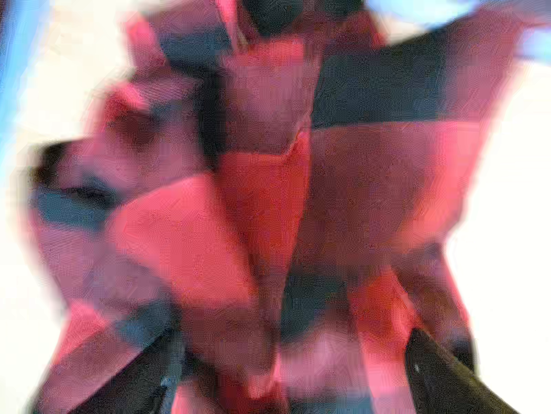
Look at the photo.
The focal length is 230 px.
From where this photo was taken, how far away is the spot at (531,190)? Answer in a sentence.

It's roughly 0.148 m from the lens.

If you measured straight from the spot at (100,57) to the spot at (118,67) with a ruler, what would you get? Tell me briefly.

Looks like 0.015 m.

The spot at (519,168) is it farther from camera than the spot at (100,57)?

No

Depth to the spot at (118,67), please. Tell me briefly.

0.170 m from the camera.

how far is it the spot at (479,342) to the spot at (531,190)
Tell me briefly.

roughly 0.103 m

